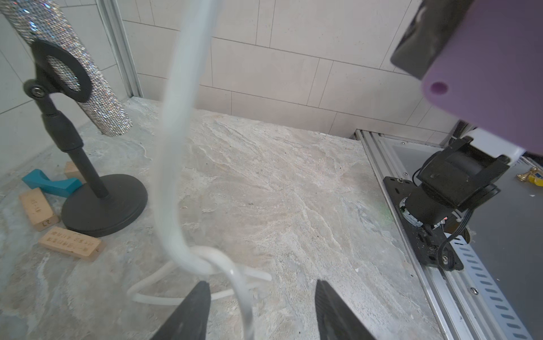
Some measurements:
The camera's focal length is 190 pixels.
distance from fingertips to the black stand near x=103, y=203? No need to be exact.
=> 324 millimeters.
Tell me the sideways distance I'd have to cover to line up with the teal block near x=49, y=182. No need to be exact.
=> 340 millimeters left.
